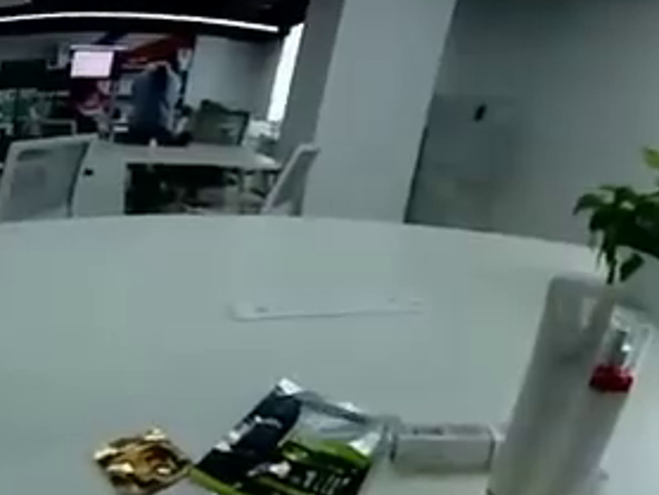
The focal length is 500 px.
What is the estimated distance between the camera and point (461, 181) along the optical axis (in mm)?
3768

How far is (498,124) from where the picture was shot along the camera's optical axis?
3.444 metres

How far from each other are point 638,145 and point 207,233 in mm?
2484

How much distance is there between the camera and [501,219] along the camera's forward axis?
3.359 metres

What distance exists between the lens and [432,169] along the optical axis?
408.4cm

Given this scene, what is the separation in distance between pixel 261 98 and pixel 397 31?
12.165ft

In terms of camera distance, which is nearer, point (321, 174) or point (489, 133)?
point (321, 174)

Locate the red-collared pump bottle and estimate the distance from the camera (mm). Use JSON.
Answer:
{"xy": [612, 377], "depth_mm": 270}

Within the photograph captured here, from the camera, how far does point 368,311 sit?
0.679 m

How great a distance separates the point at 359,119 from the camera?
307.5 centimetres

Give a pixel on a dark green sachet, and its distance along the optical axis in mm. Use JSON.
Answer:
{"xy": [285, 467], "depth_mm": 341}

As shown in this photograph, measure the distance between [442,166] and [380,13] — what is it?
4.883 ft

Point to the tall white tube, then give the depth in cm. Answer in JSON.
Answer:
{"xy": [539, 422], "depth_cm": 26.3}

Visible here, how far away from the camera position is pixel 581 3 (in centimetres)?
282.0

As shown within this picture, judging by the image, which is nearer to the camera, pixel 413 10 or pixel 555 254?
pixel 555 254

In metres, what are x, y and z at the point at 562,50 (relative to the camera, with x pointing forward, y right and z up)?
(2.956, 1.451, 1.411)

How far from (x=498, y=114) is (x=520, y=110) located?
0.210 metres

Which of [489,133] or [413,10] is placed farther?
[489,133]

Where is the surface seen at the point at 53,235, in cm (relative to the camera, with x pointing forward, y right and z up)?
(89.6, -55.2, 5.6)

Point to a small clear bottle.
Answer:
[442,444]

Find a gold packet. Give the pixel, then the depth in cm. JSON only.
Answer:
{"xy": [141, 463], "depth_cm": 32.6}

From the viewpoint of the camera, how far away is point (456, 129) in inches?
151.89
